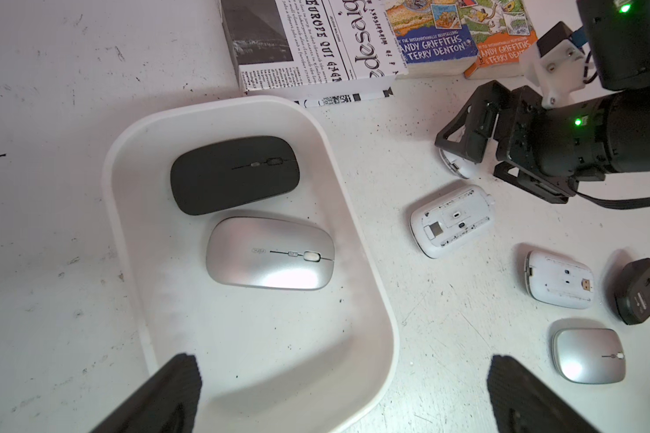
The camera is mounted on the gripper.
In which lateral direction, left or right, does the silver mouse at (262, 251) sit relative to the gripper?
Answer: Left.
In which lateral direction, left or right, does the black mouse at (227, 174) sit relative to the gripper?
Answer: Left.
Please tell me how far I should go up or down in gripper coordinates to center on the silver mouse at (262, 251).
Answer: Down by 5.9 cm.
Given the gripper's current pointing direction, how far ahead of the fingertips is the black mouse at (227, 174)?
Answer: About 18.7 cm.
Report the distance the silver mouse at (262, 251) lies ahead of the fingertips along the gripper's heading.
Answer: About 14.7 cm.
